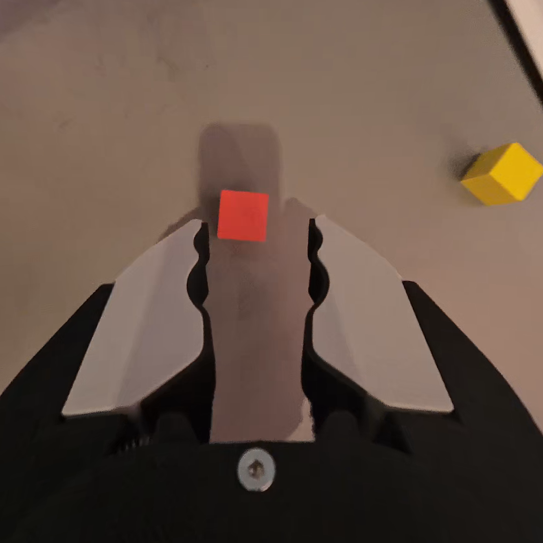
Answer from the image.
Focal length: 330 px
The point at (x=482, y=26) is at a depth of 8 inches.
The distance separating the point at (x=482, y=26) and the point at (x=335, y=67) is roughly 4 inches.
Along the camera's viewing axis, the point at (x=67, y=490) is 2 inches out.
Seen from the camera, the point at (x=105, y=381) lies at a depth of 3 inches.
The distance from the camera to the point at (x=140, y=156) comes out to 7 inches.
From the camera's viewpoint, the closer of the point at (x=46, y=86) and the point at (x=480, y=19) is the point at (x=46, y=86).
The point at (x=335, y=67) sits 8 inches from the camera.
